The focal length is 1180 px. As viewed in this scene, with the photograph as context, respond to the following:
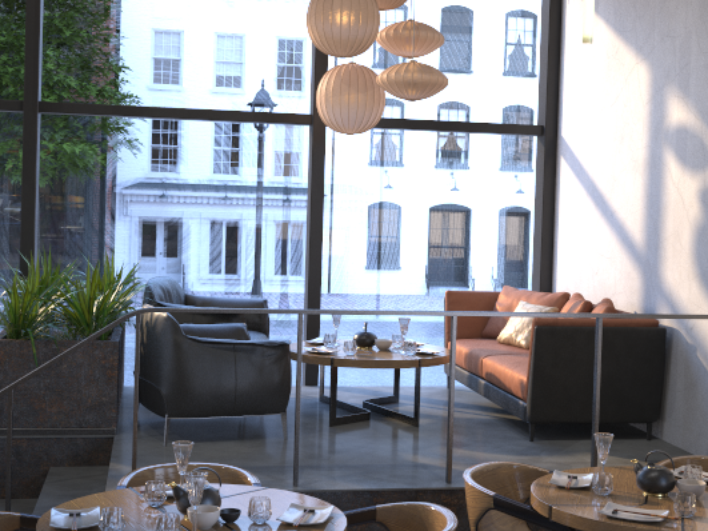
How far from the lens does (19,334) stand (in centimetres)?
682

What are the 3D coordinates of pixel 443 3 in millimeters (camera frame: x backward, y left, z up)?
(-26324, -2007, 5877)

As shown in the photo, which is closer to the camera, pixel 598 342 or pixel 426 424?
pixel 598 342

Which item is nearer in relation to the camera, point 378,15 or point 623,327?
point 623,327

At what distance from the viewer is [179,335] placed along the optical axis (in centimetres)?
663

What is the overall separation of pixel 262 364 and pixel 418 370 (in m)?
1.11

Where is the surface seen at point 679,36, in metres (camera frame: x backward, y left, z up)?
(-7.00, -1.96, 1.37)

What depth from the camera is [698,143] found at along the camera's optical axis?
6.73 metres

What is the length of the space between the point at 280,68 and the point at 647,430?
65.0 feet

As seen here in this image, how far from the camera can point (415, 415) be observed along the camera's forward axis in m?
7.37

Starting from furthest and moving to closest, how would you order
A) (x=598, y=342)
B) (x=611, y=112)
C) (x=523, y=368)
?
(x=611, y=112) > (x=523, y=368) > (x=598, y=342)

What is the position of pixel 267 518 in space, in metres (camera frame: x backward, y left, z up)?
(-4.26, 0.31, -0.90)

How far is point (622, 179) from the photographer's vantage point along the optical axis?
25.7ft

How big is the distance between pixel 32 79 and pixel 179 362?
2942mm

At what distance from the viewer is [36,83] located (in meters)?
8.47

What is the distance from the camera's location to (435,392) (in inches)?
344

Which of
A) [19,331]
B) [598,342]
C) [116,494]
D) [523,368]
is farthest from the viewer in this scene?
[523,368]

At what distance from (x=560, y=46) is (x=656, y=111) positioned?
1957 millimetres

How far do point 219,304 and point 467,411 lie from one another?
1.98 meters

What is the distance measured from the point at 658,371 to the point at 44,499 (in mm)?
3551

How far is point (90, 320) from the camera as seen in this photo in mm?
6971

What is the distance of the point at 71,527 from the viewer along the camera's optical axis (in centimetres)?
412
